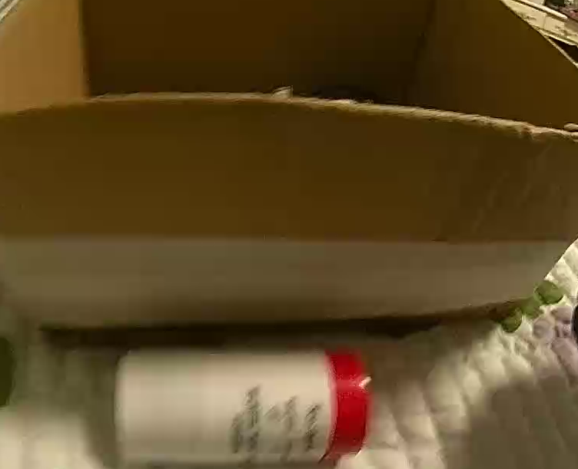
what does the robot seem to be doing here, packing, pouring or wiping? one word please packing
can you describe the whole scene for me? an open cardboard box, brown on the inside with white on the lower part of its front, sits on a pale quilted cloth with some green and purple bits of pattern. in front of it, a white cylindrical container with a red cap and dark printed text lies on its side. the picture is rather blurry and dim.
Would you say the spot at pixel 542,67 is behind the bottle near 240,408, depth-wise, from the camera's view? Yes
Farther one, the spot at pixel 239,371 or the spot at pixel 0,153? spot at pixel 239,371
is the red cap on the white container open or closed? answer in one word closed
